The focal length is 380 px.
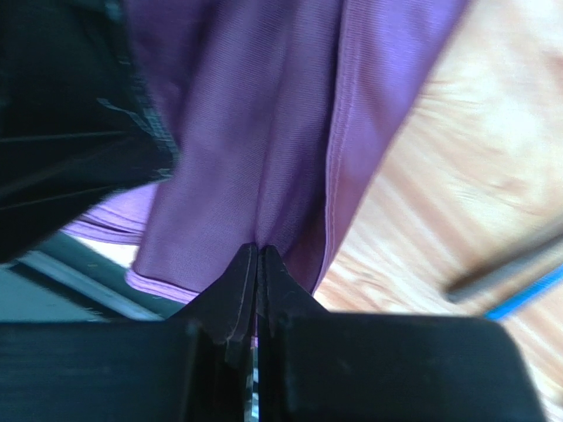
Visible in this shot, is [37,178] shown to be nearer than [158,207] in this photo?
Yes

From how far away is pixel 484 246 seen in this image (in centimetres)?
20.5

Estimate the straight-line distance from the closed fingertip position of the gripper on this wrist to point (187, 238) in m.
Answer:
0.04

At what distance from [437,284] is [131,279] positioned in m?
0.16

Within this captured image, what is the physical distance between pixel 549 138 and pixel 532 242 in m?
0.06

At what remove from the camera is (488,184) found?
0.18 meters

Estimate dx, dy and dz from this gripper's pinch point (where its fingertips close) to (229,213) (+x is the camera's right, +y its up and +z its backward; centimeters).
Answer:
(-1.2, 1.6, -1.3)

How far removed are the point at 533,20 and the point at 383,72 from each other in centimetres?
5.9

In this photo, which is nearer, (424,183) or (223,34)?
(223,34)

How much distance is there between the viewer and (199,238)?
165 mm

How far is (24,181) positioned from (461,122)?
0.528 ft

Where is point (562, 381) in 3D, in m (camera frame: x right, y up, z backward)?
(0.200, -0.121, -0.281)

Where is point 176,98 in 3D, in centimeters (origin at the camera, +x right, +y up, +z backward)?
(-4.2, 4.5, -14.8)

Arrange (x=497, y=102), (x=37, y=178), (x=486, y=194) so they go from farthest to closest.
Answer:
1. (x=486, y=194)
2. (x=497, y=102)
3. (x=37, y=178)

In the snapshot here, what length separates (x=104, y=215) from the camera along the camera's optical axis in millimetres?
172

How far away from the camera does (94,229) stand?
0.18 meters

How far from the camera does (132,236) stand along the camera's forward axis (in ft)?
0.59

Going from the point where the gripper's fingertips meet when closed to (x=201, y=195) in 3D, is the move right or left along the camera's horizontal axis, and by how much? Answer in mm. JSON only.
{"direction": "left", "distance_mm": 24}

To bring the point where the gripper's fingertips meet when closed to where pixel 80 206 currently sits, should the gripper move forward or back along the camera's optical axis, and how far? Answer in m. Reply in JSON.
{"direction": "back", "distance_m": 0.046}

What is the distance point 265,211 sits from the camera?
5.65 inches

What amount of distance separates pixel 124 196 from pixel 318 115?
9.4 centimetres

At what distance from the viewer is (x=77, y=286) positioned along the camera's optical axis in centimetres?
20.2

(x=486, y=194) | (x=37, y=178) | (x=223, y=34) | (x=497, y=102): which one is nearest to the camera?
(x=37, y=178)

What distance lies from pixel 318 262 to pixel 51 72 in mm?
105

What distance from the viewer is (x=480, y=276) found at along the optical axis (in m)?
0.21

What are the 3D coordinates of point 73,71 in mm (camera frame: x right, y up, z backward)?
(-44, 29, -76)
